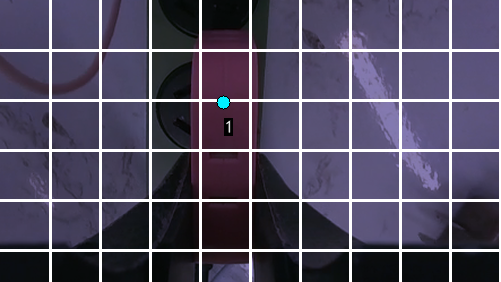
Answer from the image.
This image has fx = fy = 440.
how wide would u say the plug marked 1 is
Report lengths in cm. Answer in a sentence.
The real width of the plug marked 1 is roughly 1.8 cm.
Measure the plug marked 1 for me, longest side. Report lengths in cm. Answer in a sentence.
A ruler laid along the plug marked 1 would read about 6.6 cm.
